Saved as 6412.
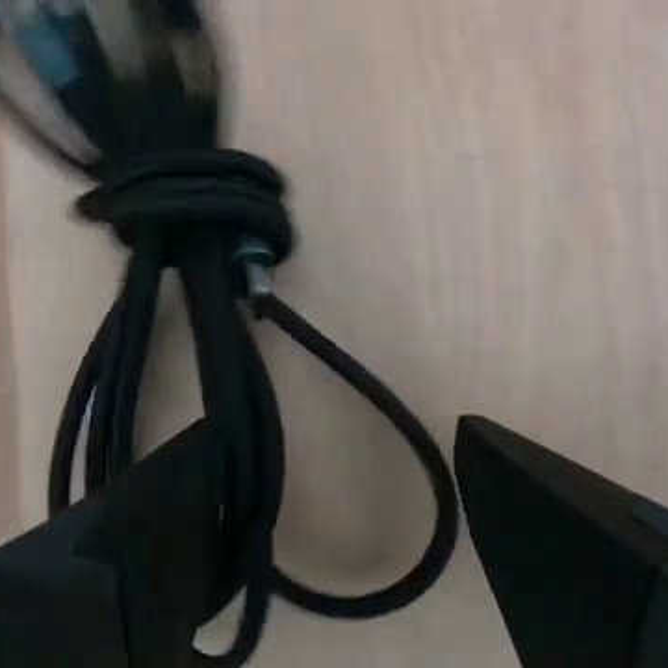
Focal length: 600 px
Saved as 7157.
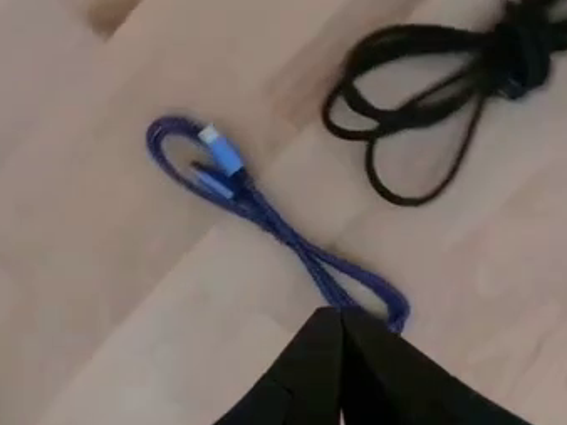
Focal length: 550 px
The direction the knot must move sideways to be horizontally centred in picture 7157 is left.
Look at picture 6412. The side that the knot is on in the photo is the left.
